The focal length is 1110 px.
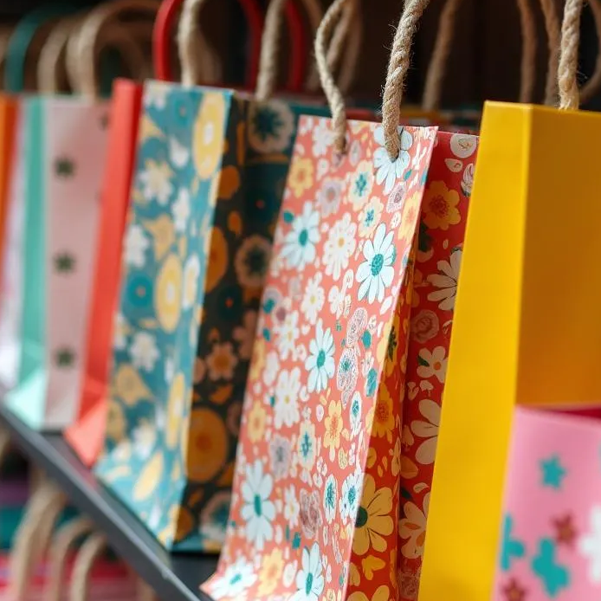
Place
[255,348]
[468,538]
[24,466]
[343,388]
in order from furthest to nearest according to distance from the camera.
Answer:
[24,466] > [255,348] > [343,388] > [468,538]

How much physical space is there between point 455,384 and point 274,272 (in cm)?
27

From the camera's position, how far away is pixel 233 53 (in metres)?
1.42

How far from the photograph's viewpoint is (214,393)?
2.91 ft

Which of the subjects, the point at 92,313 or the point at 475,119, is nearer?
the point at 475,119

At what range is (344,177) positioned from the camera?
0.72 metres

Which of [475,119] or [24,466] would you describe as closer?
[475,119]

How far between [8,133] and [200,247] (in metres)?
0.68

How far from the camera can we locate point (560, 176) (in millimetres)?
512

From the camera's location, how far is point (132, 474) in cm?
100

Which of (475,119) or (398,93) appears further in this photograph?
(475,119)

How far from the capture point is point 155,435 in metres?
0.99

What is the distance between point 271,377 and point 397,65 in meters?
0.25

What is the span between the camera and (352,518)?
0.65 metres

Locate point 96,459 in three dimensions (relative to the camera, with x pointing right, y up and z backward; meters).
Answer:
(-0.20, -0.15, -1.10)

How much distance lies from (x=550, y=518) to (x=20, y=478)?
1578 millimetres

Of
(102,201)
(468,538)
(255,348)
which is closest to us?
(468,538)

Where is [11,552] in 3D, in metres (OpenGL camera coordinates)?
(-0.40, -0.35, -1.58)

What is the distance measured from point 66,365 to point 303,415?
579mm

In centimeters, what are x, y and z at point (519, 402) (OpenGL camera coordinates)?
(10, -5, -52)

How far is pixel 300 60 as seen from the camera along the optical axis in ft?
3.43

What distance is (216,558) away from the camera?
34.7 inches

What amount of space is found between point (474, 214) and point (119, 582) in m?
0.83
